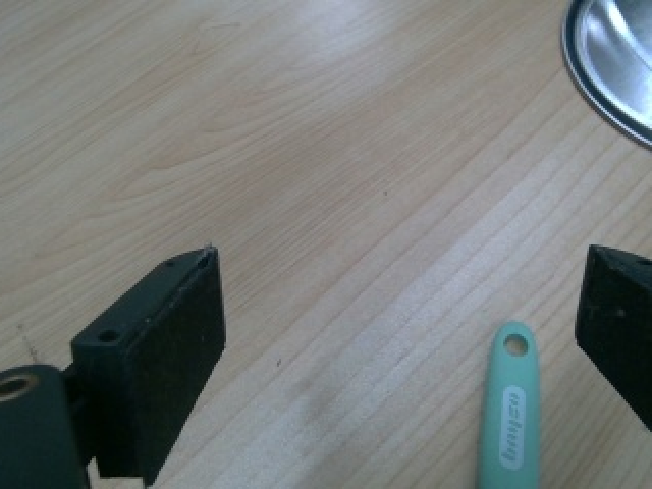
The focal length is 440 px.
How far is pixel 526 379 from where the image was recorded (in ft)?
0.462

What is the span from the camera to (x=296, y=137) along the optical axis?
20.8 centimetres

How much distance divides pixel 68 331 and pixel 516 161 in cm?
19.7

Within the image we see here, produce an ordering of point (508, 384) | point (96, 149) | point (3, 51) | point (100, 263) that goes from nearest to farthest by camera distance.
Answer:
point (508, 384) < point (100, 263) < point (96, 149) < point (3, 51)

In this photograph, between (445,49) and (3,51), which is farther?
(3,51)

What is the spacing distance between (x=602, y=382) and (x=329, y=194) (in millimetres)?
124

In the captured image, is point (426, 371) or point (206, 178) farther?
point (206, 178)

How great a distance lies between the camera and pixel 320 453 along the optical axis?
0.148 meters

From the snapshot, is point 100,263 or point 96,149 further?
point 96,149

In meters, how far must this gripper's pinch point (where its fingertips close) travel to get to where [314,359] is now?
0.064

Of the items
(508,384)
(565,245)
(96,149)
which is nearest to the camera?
(508,384)

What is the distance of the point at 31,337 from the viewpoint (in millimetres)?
185

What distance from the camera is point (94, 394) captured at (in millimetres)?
66

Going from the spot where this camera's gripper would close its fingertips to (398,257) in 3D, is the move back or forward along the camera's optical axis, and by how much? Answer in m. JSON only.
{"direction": "forward", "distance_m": 0.061}

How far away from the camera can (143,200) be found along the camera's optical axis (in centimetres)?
20.6

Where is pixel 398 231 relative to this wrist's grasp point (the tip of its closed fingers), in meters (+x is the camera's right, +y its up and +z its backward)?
(0.013, 0.013, -0.066)

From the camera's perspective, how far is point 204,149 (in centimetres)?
21.3

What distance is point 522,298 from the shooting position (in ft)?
0.521

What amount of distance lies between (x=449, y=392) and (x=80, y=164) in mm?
198

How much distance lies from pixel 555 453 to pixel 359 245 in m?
0.099

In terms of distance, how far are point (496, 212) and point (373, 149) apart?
0.060 metres

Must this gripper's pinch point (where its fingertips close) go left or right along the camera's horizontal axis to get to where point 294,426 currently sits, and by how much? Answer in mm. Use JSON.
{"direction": "left", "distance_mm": 27}

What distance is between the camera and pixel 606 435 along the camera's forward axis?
13.6 cm

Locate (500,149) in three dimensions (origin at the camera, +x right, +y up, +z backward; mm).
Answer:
(76, 41, -187)

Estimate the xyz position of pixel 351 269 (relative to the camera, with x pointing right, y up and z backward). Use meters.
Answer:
(0.010, -0.010, -0.175)

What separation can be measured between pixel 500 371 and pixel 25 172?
0.233m

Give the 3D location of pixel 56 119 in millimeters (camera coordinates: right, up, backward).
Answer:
(-139, 65, -237)
